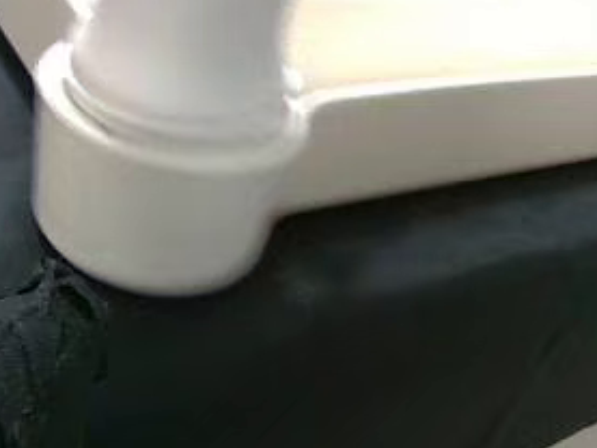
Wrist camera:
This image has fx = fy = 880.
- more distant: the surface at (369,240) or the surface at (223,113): the surface at (369,240)
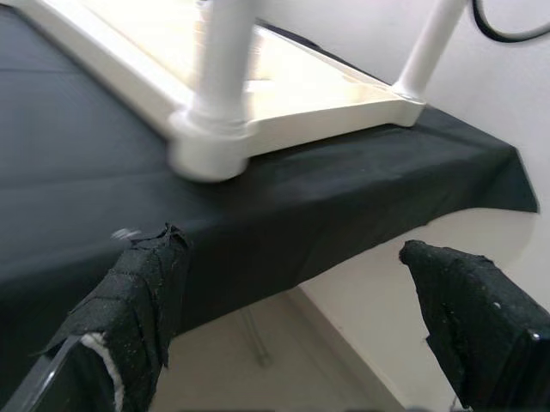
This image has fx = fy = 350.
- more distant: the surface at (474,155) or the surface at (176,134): the surface at (474,155)
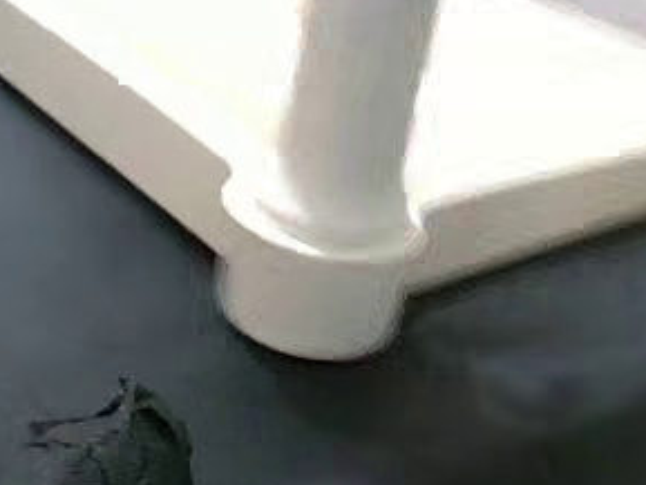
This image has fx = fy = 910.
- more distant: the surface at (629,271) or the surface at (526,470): the surface at (629,271)
